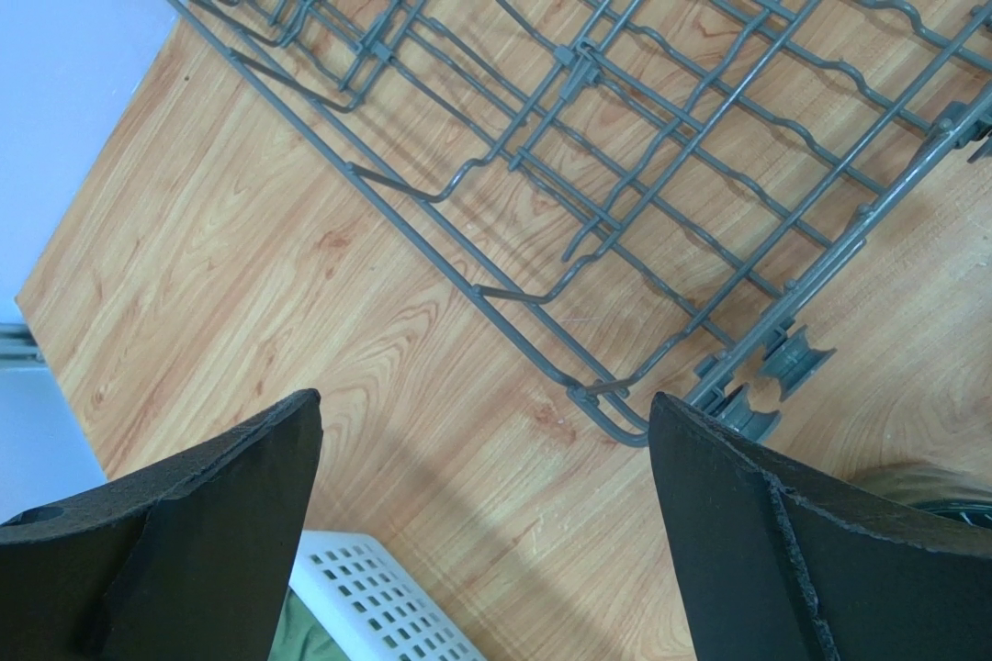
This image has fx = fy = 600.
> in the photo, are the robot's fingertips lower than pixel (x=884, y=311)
yes
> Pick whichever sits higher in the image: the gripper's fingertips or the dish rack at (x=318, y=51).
the dish rack at (x=318, y=51)
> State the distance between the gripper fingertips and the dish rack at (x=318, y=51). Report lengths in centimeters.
33.4 cm
